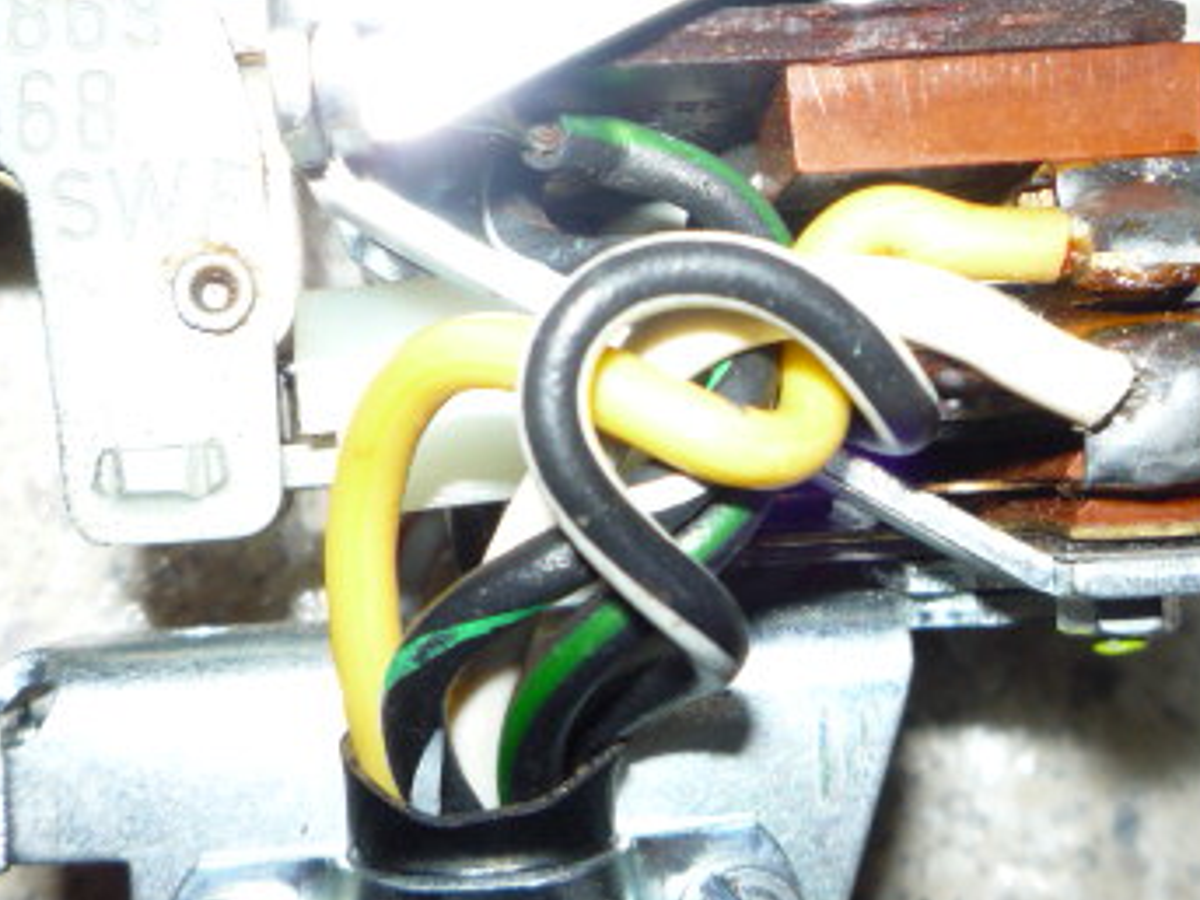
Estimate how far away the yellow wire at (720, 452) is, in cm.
8.4
